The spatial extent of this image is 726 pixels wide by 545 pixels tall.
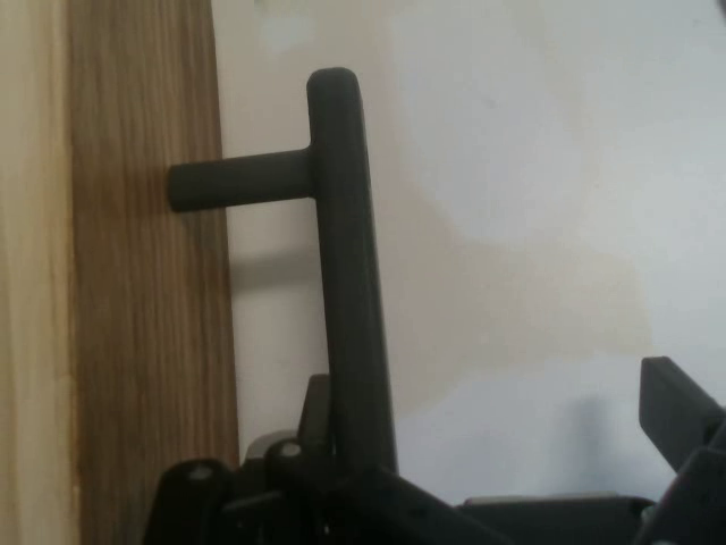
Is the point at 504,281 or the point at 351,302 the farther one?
the point at 504,281

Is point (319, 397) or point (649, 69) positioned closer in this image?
point (319, 397)

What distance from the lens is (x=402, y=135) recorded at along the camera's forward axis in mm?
256

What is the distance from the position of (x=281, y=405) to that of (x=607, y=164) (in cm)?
14.3

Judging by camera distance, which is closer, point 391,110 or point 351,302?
point 351,302

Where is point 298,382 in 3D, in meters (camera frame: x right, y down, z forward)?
(-0.023, 0.039, 0.243)

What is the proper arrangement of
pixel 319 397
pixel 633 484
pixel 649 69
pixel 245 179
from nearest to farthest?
pixel 319 397, pixel 245 179, pixel 633 484, pixel 649 69

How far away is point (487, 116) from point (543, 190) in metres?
0.035

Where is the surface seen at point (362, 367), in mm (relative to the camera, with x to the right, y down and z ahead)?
(0, 23, 163)

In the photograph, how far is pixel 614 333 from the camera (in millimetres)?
232

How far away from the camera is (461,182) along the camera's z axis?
0.249 m

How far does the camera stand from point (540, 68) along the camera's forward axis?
0.253 metres

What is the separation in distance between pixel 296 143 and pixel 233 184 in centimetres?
8.2

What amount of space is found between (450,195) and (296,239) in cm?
5.9

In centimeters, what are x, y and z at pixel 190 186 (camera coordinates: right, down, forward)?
(-4.6, -2.3, 18.4)

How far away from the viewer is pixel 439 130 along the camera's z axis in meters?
0.254

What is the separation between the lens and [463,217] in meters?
0.247

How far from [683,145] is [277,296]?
0.153m

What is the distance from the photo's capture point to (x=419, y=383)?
0.781 feet

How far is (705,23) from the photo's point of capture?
24.8 centimetres

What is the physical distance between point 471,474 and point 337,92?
0.133 m

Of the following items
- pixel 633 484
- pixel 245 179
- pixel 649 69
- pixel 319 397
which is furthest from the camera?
pixel 649 69

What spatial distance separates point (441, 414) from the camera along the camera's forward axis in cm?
23.5
